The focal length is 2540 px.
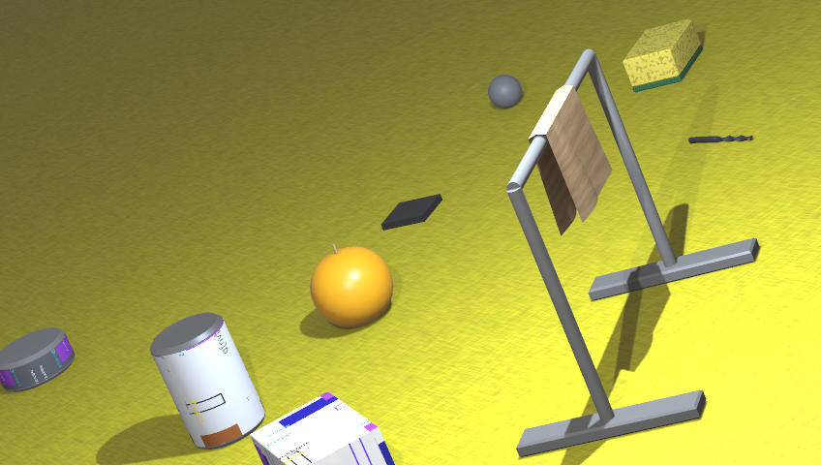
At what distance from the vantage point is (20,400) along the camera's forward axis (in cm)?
270.6

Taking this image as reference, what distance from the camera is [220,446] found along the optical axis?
2.366 metres

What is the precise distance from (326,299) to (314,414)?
0.310 metres

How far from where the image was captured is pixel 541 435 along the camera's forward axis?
82.40 inches

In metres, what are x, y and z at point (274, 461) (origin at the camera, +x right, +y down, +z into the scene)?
(-0.115, 0.194, 2.153)

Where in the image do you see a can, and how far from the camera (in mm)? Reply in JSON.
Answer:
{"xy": [207, 381], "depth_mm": 2342}

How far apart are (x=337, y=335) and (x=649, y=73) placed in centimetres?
53.6

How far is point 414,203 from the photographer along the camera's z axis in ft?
9.071

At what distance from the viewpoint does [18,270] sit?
3.144 meters

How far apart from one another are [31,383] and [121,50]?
1.379 m

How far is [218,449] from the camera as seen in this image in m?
2.370

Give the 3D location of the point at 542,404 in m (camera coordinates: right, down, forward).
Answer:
(0.113, 0.148, 2.178)

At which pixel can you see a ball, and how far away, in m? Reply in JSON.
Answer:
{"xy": [504, 91], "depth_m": 2.946}

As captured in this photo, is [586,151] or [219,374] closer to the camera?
[586,151]

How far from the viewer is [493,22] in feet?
10.924

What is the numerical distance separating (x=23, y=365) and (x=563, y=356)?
2.354 ft

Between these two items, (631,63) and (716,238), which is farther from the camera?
(631,63)

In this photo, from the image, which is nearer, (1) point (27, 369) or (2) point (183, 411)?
(2) point (183, 411)

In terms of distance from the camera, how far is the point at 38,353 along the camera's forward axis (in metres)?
2.715
